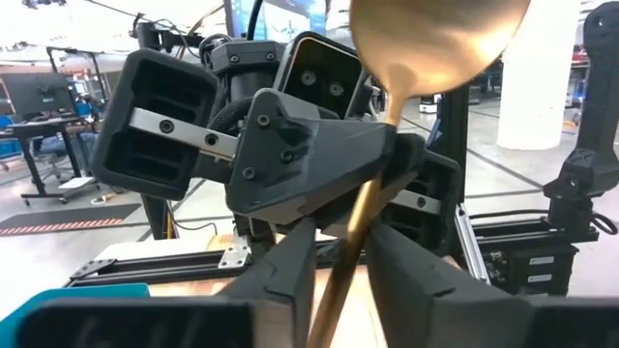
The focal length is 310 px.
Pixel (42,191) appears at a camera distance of 3694 mm.
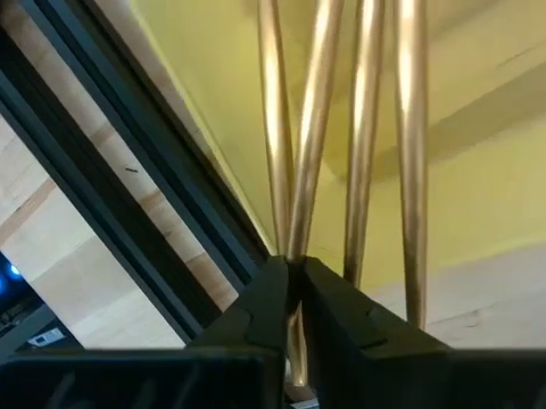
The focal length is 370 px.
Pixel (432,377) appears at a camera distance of 39 mm.
